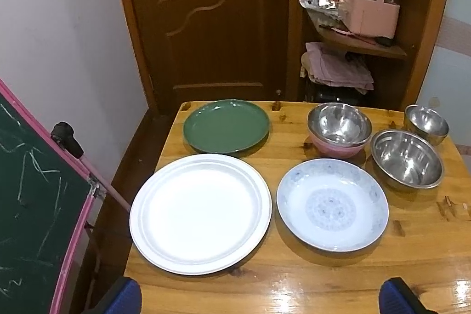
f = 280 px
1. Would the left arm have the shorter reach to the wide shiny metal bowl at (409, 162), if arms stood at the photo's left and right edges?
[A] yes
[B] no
[B] no
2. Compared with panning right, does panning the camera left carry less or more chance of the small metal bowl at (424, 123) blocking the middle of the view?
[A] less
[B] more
[A] less
